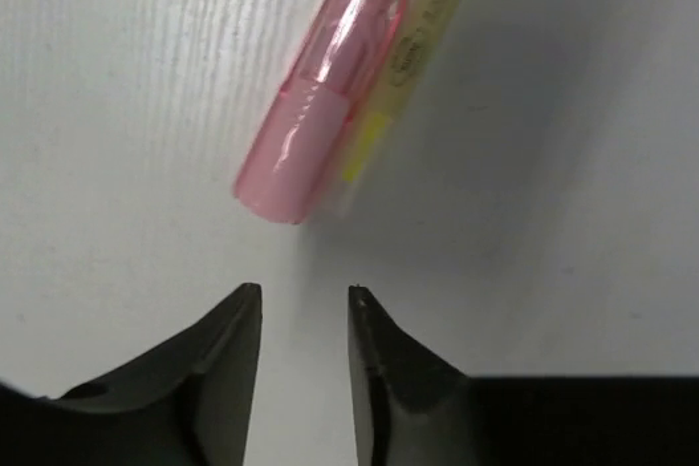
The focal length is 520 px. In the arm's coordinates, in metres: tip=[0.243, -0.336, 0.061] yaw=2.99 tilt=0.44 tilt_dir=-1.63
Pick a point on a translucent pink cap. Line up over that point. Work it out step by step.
Translucent pink cap: at (280, 183)
Where the gripper would land: (313, 230)
Offset right in the picture ≈ -0.009 m
Offset up in the picture ≈ 0.022 m
Picture right, in the arm's axes = (cos(yaw), sin(yaw)) = (cos(2.99), sin(2.99)) = (-0.989, 0.151)
Picture up, in the arm's axes = (-sin(yaw), cos(yaw)) = (-0.151, -0.989)
Move = offset right × picture right + offset up × picture up = -0.009 × (-0.989, 0.151) + 0.022 × (-0.151, -0.989) = (0.006, -0.023) m
New position = tip + move = (0.243, -0.336) + (0.006, -0.023) = (0.249, -0.359) m
Length of the move = √(0.006² + (-0.023)²) = 0.024 m
Lined up to begin with (within 0.02 m)? 0.024 ≥ 0.02, so no
